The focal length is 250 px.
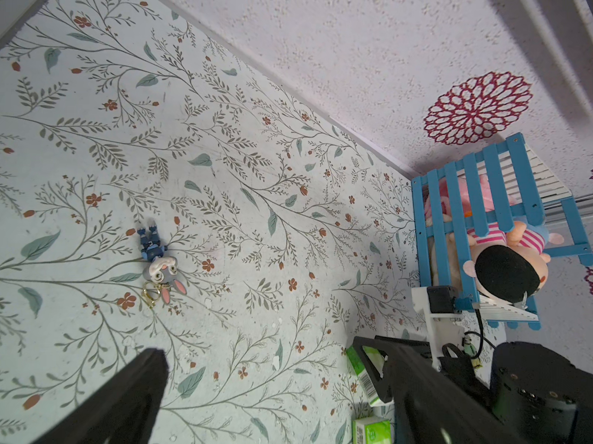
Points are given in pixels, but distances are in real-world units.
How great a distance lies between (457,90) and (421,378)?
0.56m

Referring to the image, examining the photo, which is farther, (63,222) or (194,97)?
(194,97)

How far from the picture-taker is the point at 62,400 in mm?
202

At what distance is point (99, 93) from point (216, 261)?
235 millimetres

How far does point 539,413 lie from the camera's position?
0.21 meters

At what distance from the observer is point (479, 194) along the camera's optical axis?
1.672 feet

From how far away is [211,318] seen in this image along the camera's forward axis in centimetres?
29.4

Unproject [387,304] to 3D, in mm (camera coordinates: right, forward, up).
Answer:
(170, 481, -146)

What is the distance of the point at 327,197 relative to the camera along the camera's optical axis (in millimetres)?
461

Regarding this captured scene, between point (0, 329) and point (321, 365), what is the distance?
0.35 m

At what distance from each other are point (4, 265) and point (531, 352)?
0.48 m

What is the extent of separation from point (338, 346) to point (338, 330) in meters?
0.02

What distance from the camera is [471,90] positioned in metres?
0.48

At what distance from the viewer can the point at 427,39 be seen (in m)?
0.41

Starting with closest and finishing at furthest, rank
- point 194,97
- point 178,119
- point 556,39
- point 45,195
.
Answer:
1. point 45,195
2. point 178,119
3. point 194,97
4. point 556,39

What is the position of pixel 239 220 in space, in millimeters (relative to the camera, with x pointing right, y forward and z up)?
(-81, 348, 2)

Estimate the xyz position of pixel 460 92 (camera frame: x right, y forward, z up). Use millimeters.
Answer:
(309, 486, 231)

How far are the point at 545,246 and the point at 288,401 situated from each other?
704 mm

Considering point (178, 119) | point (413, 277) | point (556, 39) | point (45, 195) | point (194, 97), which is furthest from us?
point (413, 277)

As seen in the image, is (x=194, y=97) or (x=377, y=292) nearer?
(x=194, y=97)

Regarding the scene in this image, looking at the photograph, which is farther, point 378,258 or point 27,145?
point 378,258

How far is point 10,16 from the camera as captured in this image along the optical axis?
255mm

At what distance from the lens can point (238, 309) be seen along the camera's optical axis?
0.32 meters
